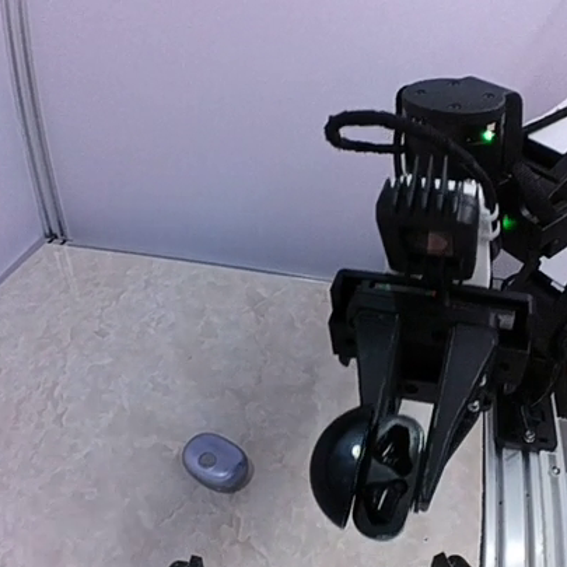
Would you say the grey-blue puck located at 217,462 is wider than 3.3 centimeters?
yes
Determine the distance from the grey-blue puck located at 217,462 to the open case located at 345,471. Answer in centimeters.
approx. 28 centimeters
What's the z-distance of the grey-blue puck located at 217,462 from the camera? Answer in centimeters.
approx. 43 centimeters
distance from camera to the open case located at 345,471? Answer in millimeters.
approx. 168 millimeters
